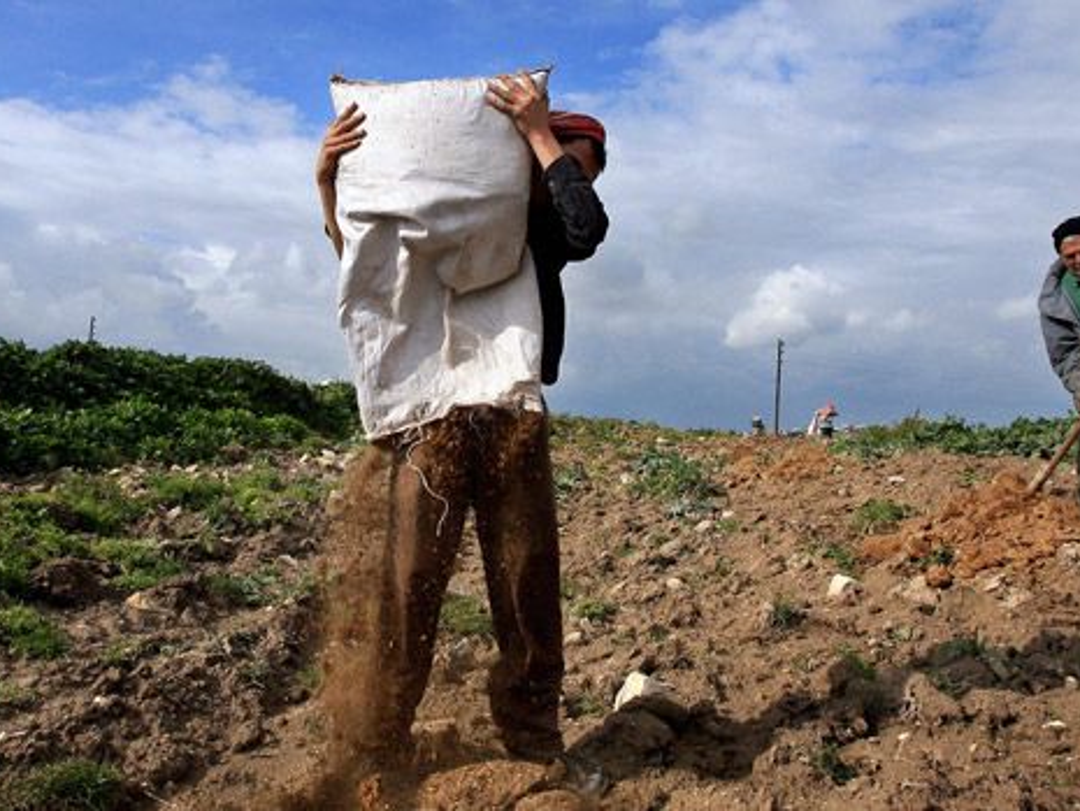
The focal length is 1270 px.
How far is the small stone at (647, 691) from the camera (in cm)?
425.8
